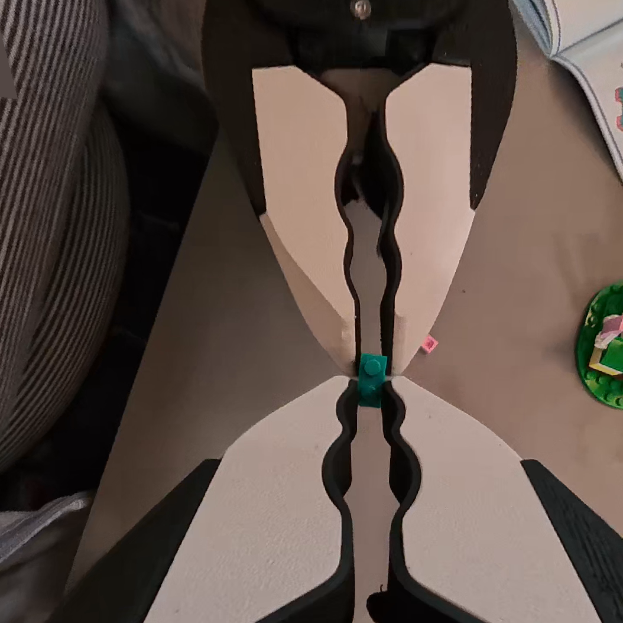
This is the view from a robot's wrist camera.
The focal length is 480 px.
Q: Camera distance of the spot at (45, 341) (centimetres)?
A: ~26.4 cm
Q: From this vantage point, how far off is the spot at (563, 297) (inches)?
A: ~10.8 in
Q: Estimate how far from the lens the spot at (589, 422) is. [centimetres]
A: ~25.4 cm
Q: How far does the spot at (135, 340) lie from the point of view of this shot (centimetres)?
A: ~33.4 cm
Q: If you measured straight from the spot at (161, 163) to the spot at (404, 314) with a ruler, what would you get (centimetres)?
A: ~27.5 cm
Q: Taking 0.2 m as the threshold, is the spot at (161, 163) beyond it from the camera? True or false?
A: true
